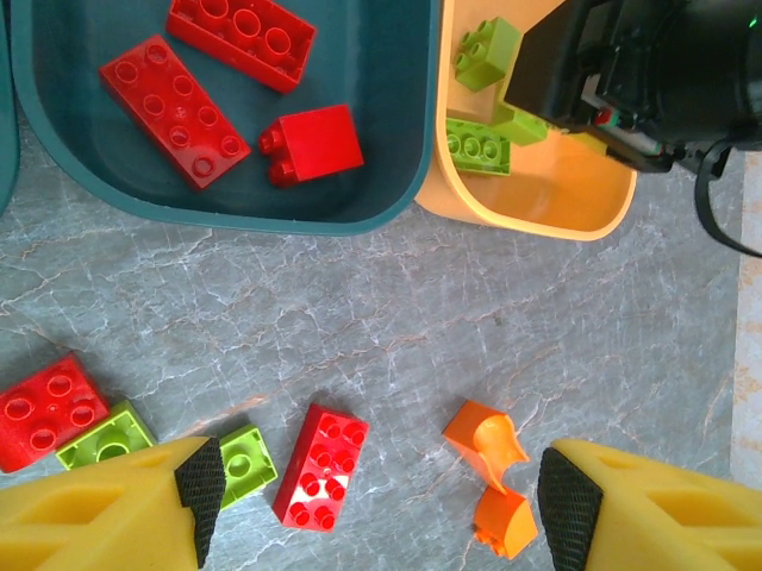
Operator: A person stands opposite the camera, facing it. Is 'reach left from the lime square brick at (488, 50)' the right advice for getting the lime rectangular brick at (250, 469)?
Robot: No.
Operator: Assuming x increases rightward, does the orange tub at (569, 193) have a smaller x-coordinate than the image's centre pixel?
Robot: No.
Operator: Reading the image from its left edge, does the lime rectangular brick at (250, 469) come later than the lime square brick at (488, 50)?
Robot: No.
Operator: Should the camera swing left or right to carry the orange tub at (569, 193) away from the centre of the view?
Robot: Left.
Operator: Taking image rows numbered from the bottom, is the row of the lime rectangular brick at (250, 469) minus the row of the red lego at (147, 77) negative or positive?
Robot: Negative.
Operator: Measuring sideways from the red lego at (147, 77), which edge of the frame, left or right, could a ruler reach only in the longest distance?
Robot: Right.
